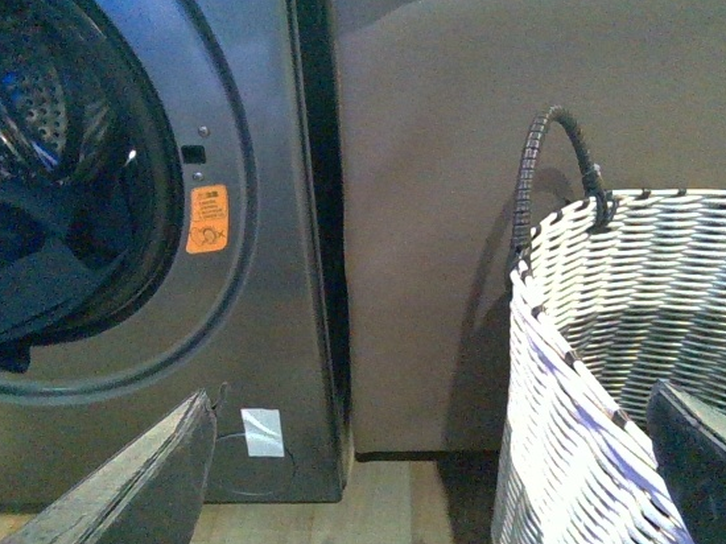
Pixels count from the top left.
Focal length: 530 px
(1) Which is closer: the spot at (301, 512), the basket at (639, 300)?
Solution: the basket at (639, 300)
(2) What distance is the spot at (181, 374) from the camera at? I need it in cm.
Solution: 55.2 centimeters
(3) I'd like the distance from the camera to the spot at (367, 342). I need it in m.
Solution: 0.554 meters
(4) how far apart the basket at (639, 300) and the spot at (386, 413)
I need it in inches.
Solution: 11.7 inches
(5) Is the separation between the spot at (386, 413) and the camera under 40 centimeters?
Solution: no
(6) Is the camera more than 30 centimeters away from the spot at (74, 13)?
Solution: yes
